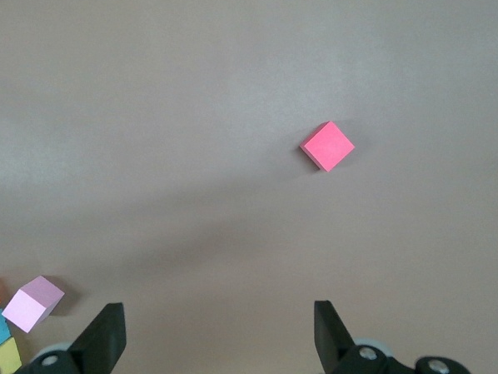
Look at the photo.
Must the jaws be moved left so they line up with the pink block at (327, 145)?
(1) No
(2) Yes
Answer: (1)
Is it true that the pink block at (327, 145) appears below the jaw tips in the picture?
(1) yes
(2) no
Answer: (2)
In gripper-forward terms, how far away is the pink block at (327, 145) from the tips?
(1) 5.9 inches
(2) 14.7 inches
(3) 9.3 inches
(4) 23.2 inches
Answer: (2)
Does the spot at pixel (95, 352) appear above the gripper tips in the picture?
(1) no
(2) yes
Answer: (1)
